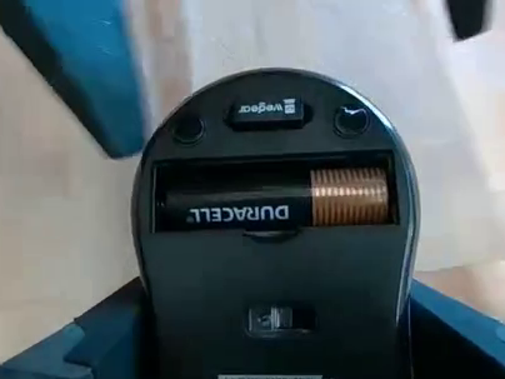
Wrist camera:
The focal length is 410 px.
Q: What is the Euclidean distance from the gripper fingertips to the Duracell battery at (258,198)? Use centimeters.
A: about 3.3 cm
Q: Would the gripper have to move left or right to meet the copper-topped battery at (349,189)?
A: right
